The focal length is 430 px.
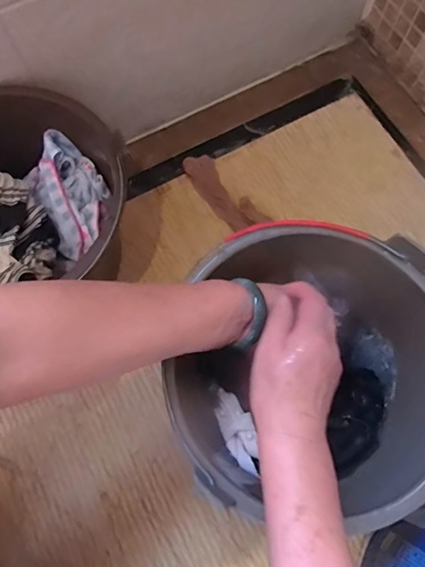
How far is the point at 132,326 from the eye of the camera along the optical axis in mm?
298

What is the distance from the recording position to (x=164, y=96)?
0.612 meters

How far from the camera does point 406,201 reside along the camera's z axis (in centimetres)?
59.9

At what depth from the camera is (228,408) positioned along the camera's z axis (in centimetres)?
43.5

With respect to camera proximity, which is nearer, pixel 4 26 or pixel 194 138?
pixel 4 26

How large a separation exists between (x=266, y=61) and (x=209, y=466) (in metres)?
0.573

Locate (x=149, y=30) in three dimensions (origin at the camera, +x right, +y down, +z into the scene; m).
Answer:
(-0.074, -0.296, 0.507)

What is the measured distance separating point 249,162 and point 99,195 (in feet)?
0.769

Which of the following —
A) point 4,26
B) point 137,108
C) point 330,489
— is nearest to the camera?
point 330,489

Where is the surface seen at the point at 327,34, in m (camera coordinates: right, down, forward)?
(0.174, -0.379, 0.659)

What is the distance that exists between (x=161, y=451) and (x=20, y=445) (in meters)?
0.168

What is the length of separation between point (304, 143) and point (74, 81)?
1.048 ft

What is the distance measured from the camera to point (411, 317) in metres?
0.504

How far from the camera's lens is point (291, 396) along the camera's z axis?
31.8 cm

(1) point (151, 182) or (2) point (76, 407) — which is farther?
(1) point (151, 182)

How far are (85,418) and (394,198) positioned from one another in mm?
503

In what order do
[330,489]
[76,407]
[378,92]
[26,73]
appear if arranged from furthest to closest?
[378,92] → [76,407] → [26,73] → [330,489]

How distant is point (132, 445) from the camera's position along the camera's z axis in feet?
1.690

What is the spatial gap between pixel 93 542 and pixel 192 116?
22.91 inches

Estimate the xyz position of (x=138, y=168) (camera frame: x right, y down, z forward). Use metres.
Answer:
(-0.111, -0.171, 0.643)

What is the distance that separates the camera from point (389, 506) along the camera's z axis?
35.2 cm

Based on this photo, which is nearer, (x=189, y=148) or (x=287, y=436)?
(x=287, y=436)

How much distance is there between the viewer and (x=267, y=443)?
1.018 feet
